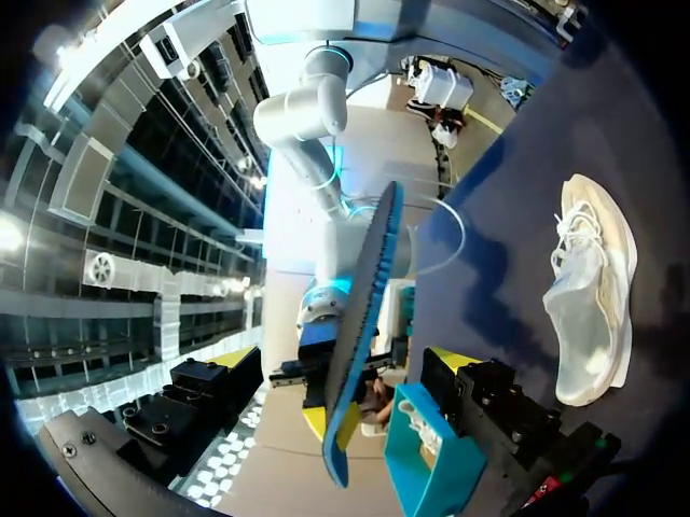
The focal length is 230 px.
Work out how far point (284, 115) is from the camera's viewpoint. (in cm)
Approximately 35.8cm.

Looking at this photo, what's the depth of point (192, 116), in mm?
3690mm, roughly.

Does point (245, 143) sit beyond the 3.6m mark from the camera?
Yes.

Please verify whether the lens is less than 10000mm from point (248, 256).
Yes.

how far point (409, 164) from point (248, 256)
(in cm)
It comes to 614.7cm.

